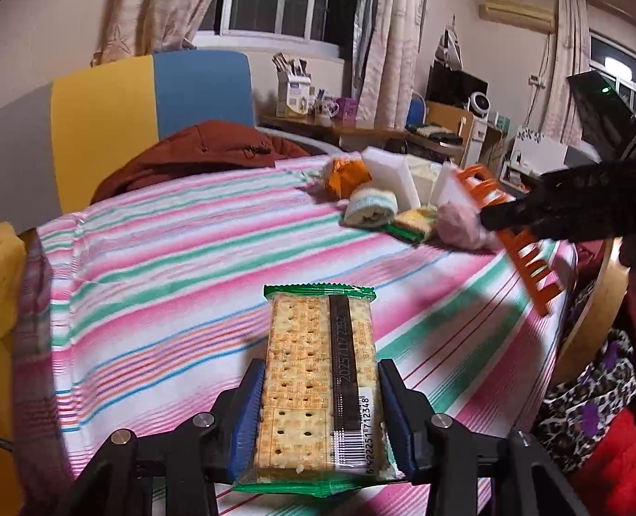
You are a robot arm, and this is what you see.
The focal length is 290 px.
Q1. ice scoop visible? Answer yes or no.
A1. No.

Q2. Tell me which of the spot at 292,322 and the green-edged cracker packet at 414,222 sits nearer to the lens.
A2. The spot at 292,322.

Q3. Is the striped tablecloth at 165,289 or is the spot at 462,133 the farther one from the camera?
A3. The spot at 462,133.

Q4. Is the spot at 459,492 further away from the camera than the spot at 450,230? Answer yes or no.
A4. No.

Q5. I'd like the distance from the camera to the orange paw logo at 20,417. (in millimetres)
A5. No orange paw logo visible.

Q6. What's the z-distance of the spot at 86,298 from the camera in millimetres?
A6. Approximately 179 mm.

